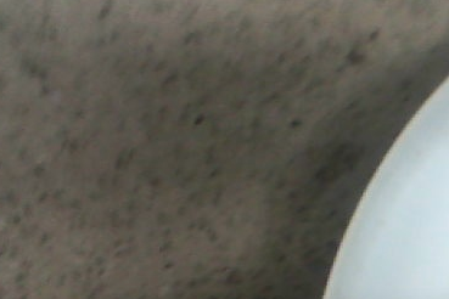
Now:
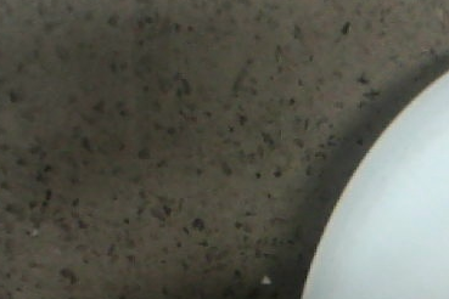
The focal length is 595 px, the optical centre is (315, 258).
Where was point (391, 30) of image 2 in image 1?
out of view
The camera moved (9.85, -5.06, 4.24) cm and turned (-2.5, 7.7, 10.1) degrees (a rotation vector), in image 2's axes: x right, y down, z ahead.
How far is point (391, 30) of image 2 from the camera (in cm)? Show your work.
Match in image 1: out of view, so can't triangulate
Estimated depth ≈ 15.9 cm
